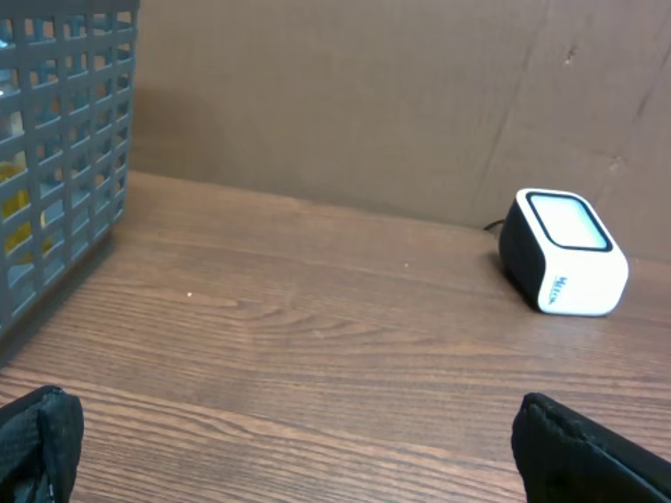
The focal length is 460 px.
Question: What's the camera's distance to point 295,341?
Answer: 37.0 centimetres.

Question: depth check: point 59,136 beyond point 619,449?
Answer: Yes.

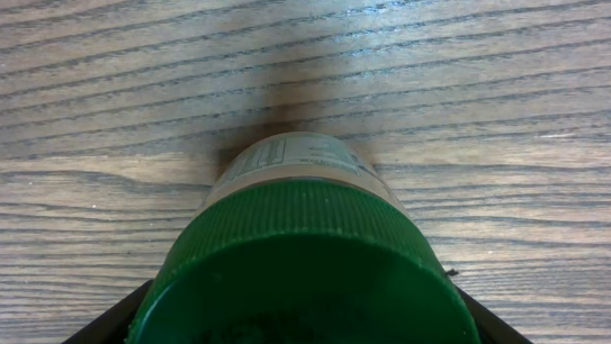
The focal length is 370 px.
Question: What's the camera's distance to point 171,228?
Answer: 14.7 centimetres.

Question: depth check: point 368,71 beyond point 580,299?
Answer: No.

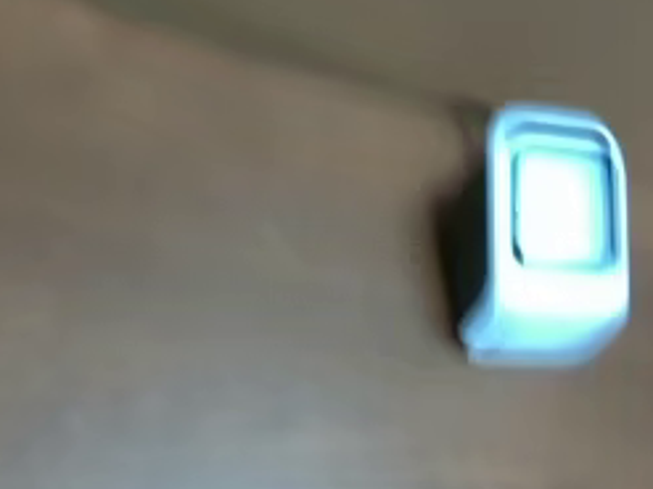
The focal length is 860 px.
Question: What's the camera's distance to point 307,344?
Answer: 50.3 centimetres.

